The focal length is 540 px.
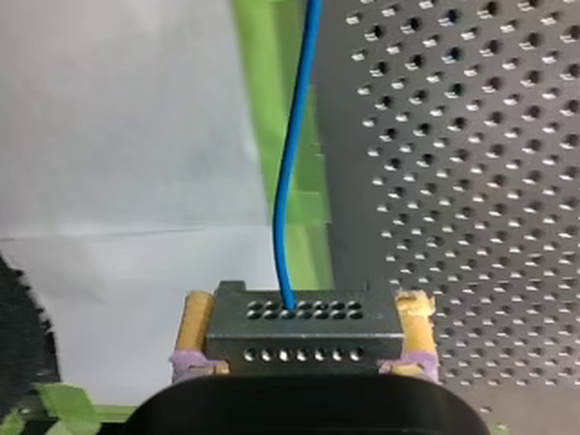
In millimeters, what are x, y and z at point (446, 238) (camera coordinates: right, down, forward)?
(104, 14, 361)

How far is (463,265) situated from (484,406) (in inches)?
5.53

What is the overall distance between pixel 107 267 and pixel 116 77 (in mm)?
174

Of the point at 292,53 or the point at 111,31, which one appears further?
the point at 111,31

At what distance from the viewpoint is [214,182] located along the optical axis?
0.388 metres

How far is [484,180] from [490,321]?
11.5 centimetres

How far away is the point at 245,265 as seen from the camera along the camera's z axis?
0.416 meters

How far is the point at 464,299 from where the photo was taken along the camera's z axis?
38.1cm

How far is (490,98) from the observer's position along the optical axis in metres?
0.310

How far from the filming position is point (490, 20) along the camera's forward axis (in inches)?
11.46

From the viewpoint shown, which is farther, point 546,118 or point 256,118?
point 256,118

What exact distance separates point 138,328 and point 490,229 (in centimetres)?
31.2

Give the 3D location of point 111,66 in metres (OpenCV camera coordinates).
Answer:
(-0.118, -0.100, 0.368)

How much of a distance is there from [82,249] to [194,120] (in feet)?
0.586

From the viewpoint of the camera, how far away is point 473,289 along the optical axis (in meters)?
0.378

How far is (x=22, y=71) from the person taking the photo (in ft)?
1.283

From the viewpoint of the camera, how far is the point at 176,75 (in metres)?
0.356

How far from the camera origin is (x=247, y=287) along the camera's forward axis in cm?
42.6

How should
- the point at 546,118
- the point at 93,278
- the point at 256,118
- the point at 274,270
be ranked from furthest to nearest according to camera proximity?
the point at 93,278 → the point at 274,270 → the point at 256,118 → the point at 546,118

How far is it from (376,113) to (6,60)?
10.27 inches

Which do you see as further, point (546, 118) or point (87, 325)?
point (87, 325)

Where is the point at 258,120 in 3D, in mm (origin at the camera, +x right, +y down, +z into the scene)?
(-20, -62, 352)

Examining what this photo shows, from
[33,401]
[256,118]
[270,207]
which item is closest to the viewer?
[256,118]
